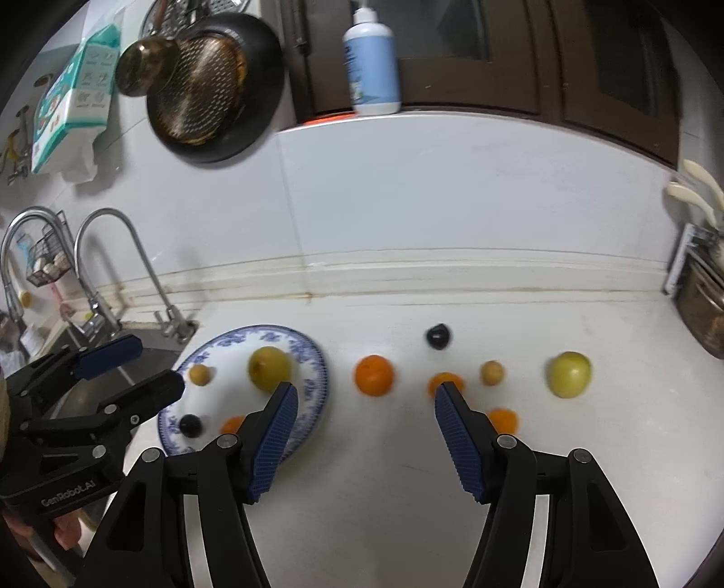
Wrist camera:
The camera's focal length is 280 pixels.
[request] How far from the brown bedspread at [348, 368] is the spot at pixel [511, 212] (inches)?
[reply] I can't answer that: there isn't a brown bedspread in the photo.
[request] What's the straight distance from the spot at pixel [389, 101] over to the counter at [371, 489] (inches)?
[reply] Best guess: 16.0 in.
